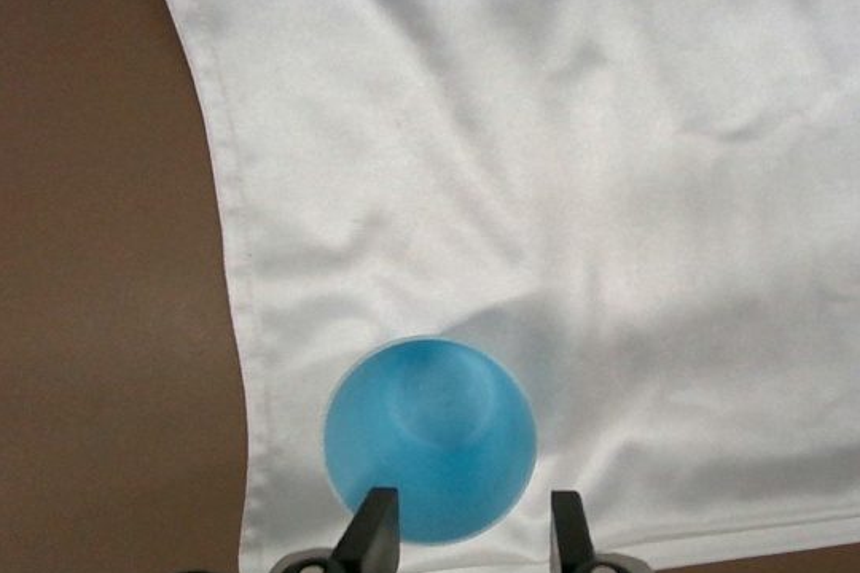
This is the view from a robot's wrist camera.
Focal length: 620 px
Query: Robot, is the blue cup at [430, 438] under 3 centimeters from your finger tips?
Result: No.
